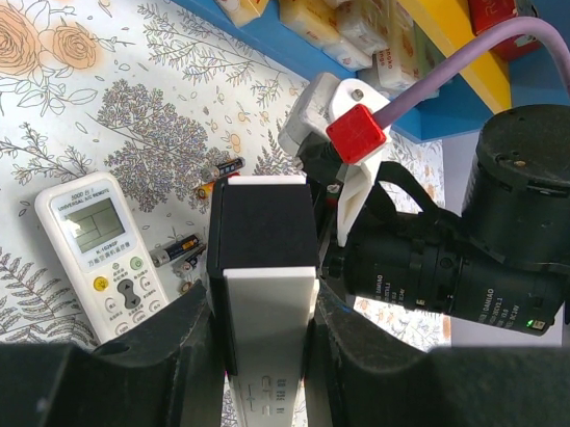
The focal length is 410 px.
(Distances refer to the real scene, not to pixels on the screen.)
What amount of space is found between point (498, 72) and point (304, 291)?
1.867 ft

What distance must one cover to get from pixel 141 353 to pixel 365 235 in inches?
7.06

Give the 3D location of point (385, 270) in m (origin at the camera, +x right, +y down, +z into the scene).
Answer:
(0.056, 0.032, 0.229)

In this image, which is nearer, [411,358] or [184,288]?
[411,358]

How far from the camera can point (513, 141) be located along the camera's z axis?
0.171 meters

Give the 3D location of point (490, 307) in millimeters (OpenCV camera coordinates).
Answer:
(108, 49, 217)

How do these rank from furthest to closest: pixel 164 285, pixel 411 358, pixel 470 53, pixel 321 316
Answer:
pixel 164 285, pixel 470 53, pixel 321 316, pixel 411 358

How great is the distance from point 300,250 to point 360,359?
25 mm

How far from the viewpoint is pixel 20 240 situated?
0.702ft

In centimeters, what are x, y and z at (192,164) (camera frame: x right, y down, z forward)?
(-7.1, -3.8, 31.3)

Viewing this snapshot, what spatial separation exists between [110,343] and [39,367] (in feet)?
0.158

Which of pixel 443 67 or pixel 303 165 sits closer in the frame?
pixel 443 67

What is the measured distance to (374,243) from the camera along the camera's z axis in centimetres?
23.0

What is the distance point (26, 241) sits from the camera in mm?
216

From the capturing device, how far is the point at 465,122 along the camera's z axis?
0.630m

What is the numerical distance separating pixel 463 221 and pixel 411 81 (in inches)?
13.77

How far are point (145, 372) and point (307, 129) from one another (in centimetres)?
14.5

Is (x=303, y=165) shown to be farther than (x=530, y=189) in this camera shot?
Yes

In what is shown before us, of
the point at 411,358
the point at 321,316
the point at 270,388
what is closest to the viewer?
the point at 411,358

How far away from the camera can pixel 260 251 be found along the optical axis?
83 millimetres

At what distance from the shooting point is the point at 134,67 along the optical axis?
0.923ft

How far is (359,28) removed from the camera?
1.381 feet

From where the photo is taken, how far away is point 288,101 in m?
0.419
